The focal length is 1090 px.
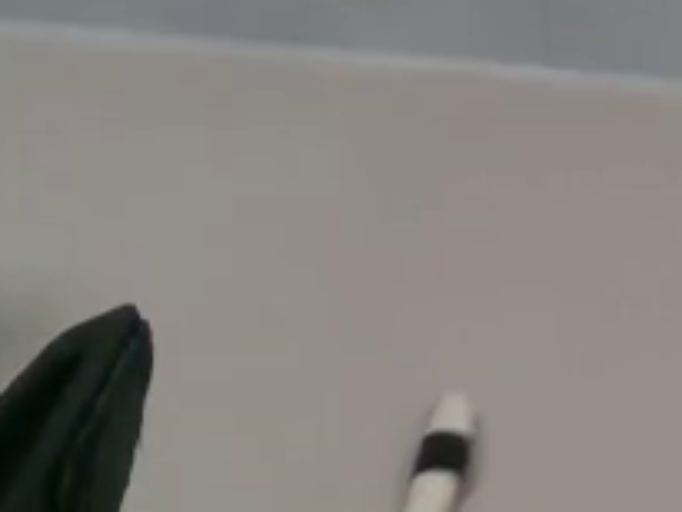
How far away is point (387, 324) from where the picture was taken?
21.54 inches

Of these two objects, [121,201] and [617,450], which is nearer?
[617,450]

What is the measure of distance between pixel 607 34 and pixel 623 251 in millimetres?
255

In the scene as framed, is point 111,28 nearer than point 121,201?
No

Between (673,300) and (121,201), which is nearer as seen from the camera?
(673,300)

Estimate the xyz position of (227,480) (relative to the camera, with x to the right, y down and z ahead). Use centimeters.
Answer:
(-4.9, 10.0, 48.0)

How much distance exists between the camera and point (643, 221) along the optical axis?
587 millimetres

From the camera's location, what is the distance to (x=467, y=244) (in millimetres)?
591

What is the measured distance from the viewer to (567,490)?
447mm

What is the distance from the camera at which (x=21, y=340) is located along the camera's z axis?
1.890 ft

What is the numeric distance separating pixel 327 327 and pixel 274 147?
183mm

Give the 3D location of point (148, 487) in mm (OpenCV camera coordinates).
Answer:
(-84, 103, 485)

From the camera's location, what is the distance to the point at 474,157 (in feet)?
2.16

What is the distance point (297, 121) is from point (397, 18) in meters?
0.16

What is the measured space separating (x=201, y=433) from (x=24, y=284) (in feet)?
0.55

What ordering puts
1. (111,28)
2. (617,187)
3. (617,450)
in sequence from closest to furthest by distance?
(617,450) < (617,187) < (111,28)

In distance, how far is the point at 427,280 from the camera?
1.876ft

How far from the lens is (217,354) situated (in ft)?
1.80

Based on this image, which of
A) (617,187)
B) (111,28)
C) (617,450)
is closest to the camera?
(617,450)

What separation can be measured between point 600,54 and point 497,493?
407mm

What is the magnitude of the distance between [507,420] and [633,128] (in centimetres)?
26.1

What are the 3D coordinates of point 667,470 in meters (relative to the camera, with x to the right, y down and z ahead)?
(0.140, 0.093, 0.447)

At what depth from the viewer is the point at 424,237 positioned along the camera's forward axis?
602 millimetres
